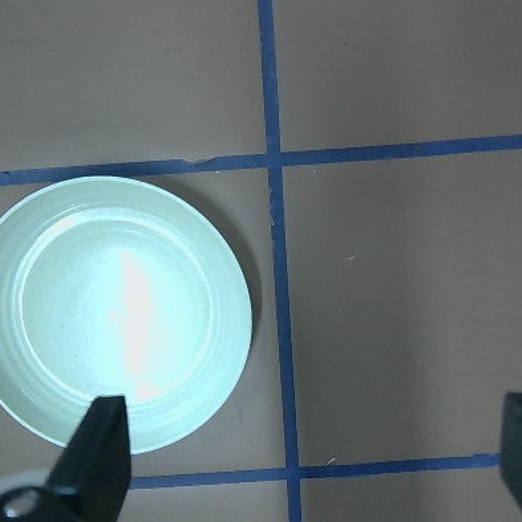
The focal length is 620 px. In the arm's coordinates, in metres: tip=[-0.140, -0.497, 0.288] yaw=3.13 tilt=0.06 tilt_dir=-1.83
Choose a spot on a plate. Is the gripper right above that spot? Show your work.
Plate: pixel (106, 291)
Where the gripper would land: (288, 252)
Offset right in the picture ≈ -0.131 m
Offset up in the picture ≈ -0.026 m
Picture right, in the arm's axes = (cos(yaw), sin(yaw)) = (cos(3.13), sin(3.13)) = (-1.000, 0.012)
Picture up, in the arm's axes = (-sin(yaw), cos(yaw)) = (-0.012, -1.000)
Move = offset right × picture right + offset up × picture up = -0.131 × (-1.000, 0.012) + (-0.026) × (-0.012, -1.000) = (0.131, 0.024) m
Goal = tip + move = (-0.140, -0.497) + (0.131, 0.024) = (-0.009, -0.473) m
Length of the move = √(0.131² + 0.024²) = 0.133 m
Lined up (within 0.02 m)? 0.133 ≥ 0.02, so no
